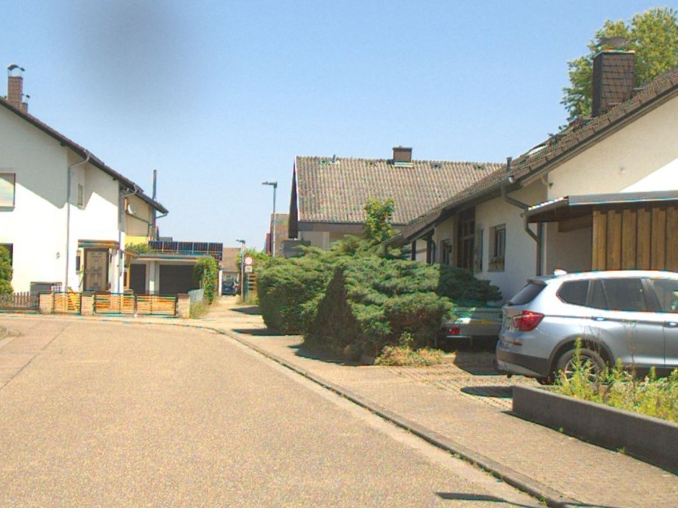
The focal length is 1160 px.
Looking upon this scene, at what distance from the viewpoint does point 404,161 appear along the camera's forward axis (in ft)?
183

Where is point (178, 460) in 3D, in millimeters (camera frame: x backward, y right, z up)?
(-9972, -1379, -1686)

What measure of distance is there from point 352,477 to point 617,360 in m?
7.32

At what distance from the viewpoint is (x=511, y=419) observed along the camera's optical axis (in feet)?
44.2

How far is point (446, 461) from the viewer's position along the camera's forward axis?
35.2 ft

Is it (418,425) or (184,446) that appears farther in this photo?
(418,425)

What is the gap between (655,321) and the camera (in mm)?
15722

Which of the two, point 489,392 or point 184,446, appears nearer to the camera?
point 184,446

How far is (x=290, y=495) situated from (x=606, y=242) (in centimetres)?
1168

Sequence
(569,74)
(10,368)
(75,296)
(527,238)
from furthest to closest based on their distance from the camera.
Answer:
(569,74)
(75,296)
(527,238)
(10,368)

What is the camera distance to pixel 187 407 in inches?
556

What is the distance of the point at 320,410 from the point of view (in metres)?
14.5

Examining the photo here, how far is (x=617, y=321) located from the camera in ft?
51.6

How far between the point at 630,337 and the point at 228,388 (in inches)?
224

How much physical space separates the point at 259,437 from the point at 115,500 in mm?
3675

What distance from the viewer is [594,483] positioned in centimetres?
931

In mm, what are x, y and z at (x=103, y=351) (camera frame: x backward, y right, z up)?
(-24451, -4941, -1960)

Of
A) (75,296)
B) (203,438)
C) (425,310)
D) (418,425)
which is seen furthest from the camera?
(75,296)

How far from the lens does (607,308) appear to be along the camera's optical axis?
52.0 feet

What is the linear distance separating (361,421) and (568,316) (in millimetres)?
3783

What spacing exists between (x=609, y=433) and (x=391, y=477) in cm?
306

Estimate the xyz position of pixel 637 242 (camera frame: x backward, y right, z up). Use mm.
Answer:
(-18999, 4881, 174)

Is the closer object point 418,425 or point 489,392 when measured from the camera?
point 418,425
